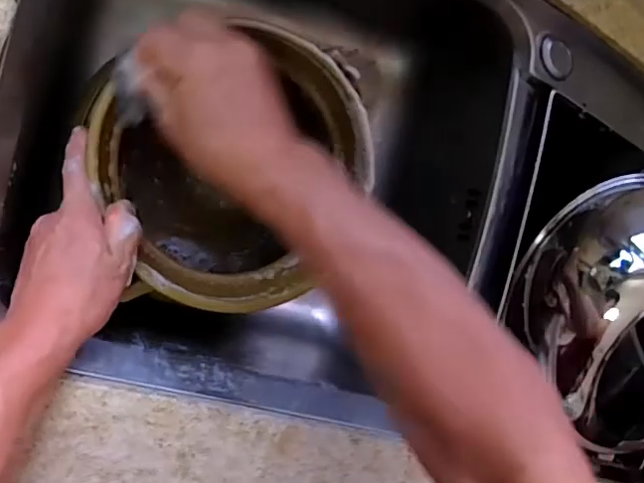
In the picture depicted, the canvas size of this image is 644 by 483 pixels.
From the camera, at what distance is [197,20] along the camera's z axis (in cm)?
36.8

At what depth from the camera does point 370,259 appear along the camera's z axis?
0.316 metres

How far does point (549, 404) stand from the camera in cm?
27.9

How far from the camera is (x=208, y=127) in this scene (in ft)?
1.146

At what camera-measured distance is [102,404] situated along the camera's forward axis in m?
0.362

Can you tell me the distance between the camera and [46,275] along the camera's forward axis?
1.105 feet

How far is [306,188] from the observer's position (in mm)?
339

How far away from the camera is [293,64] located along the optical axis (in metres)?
0.440

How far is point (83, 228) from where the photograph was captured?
36.1 centimetres
